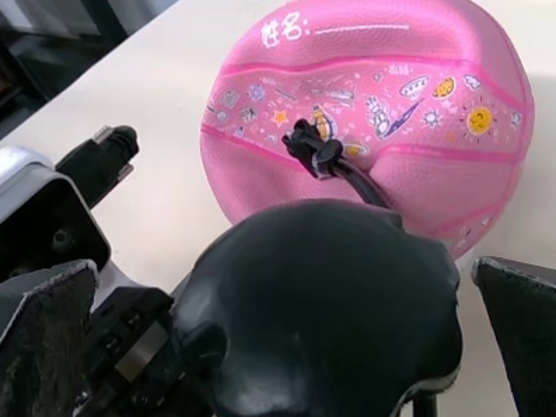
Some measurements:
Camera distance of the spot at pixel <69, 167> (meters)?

I'd say 0.183 metres.

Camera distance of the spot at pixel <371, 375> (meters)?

I'd say 0.073 metres.

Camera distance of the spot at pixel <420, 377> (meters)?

I'd say 0.076 metres.

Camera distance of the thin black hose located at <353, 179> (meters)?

I'd say 0.257 metres.

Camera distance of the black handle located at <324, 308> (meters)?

I'd say 0.076 metres.

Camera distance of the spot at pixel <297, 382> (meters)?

I'd say 0.072 metres.

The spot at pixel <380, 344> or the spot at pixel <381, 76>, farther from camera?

The spot at pixel <381, 76> is more distant.

